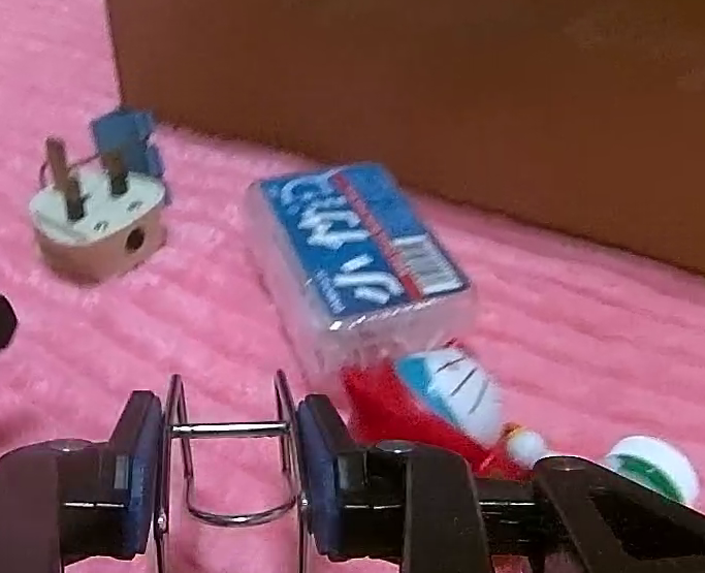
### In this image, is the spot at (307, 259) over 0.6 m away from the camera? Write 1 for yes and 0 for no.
0

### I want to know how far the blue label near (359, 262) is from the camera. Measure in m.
0.247 m.

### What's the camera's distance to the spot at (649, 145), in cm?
26.7 cm.

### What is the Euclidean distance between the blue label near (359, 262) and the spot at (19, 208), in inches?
5.9 in.

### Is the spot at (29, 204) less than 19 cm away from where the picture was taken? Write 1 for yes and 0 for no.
0

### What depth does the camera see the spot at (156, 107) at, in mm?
353 mm.

